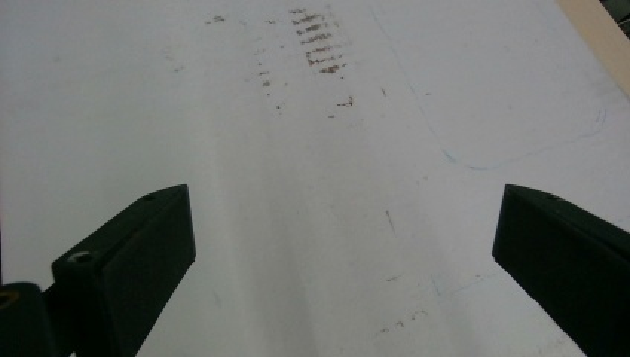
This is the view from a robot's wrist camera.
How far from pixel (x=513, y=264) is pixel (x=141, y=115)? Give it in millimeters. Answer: 239 mm
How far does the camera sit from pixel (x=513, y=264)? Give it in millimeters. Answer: 90 mm
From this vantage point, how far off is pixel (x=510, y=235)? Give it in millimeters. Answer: 90 mm
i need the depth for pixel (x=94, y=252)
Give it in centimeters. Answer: 6.1 cm
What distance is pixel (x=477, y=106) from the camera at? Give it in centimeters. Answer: 27.4 cm
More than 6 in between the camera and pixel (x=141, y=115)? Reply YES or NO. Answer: YES
